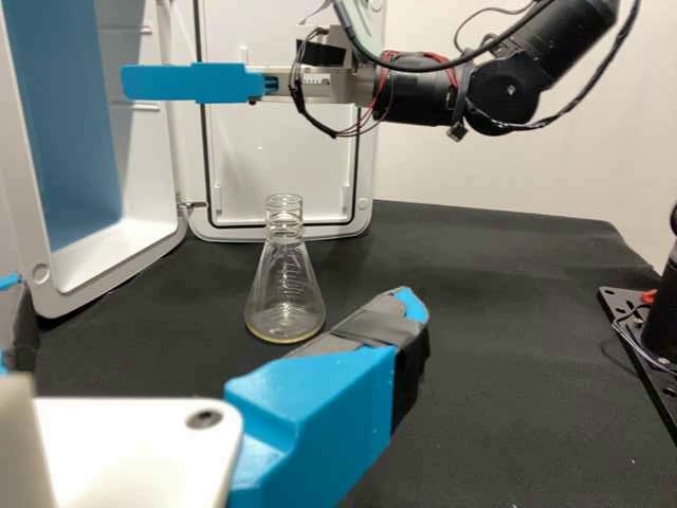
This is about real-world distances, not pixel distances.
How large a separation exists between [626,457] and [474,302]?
0.224 m

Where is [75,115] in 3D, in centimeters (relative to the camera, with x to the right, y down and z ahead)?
(-32.6, -17.5, 60.0)

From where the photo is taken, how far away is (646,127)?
0.772m

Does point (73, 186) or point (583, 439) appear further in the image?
point (73, 186)

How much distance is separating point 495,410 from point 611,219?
611 millimetres

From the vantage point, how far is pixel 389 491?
0.297 m

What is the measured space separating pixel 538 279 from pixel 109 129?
22.73 inches

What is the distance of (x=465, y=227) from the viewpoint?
770 millimetres

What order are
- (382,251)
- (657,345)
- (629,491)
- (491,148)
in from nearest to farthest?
(629,491), (657,345), (382,251), (491,148)

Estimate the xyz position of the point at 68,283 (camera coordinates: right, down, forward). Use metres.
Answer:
(-0.268, 0.027, 0.479)

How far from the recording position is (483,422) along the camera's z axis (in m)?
0.356

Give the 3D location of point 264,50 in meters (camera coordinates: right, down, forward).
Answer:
(-0.089, -0.259, 0.600)

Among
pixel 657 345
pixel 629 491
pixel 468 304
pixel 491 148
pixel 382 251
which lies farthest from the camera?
pixel 491 148

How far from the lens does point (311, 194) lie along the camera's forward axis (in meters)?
0.680

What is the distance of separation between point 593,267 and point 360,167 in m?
0.342

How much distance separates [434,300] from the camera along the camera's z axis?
0.533m

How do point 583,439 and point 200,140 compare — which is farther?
point 200,140

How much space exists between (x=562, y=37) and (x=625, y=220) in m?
0.598

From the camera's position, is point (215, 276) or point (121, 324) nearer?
point (121, 324)

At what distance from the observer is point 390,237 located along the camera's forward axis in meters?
0.715

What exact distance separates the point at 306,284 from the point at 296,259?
0.026m

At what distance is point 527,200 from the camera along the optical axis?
0.840m

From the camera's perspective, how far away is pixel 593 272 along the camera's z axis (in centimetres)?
62.4
